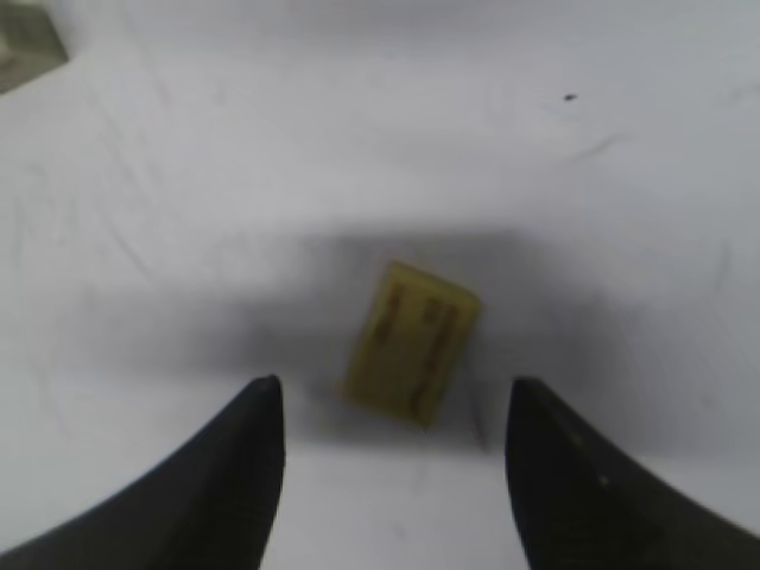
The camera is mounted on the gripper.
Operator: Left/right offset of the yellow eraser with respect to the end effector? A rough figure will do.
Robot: Probably 5 mm to the right.
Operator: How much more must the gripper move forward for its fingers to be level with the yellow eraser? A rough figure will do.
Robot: About 21 mm.
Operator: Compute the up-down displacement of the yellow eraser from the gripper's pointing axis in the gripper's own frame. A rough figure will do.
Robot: Around 10 mm up, I think.
